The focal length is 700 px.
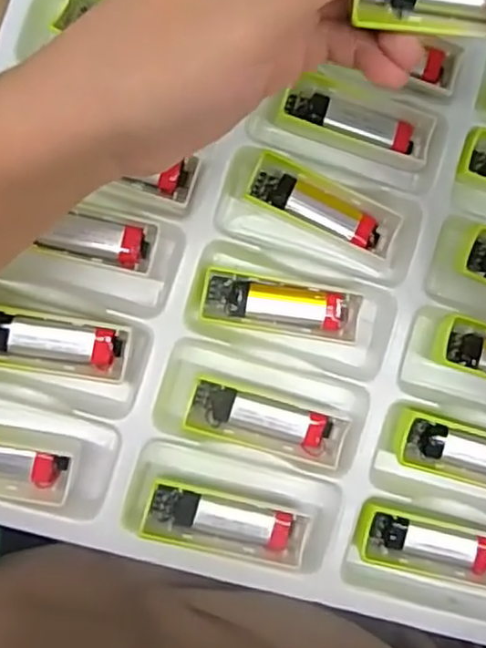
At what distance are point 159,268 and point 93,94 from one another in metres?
0.154

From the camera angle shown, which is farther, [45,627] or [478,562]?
[478,562]

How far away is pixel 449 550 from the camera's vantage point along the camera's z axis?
0.358m

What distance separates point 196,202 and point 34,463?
14.4 centimetres

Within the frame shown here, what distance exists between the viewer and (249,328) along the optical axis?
13.58 inches

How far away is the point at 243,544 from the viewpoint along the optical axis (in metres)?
0.353

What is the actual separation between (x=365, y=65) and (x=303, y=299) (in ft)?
0.422

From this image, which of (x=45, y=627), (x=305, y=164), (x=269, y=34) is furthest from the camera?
(x=305, y=164)

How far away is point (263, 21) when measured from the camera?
0.639 feet

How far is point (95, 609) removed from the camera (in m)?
0.322

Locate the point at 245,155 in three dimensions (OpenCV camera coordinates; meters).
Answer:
(0.003, -0.088, 0.353)

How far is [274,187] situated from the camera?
34.7 centimetres

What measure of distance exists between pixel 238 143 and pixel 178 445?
150 mm

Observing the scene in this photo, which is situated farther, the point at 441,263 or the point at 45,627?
the point at 441,263

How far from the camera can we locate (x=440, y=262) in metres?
0.371

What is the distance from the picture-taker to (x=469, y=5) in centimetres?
23.0

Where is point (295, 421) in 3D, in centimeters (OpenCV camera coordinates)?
(2.8, 4.6, 34.8)

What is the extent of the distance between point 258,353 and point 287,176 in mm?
89

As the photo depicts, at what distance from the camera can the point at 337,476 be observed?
34.6 centimetres

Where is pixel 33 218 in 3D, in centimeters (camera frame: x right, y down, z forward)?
(-7.5, -4.0, 26.1)

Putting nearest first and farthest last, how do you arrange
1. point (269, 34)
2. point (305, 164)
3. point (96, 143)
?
point (269, 34) → point (96, 143) → point (305, 164)

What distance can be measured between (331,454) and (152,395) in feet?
0.305
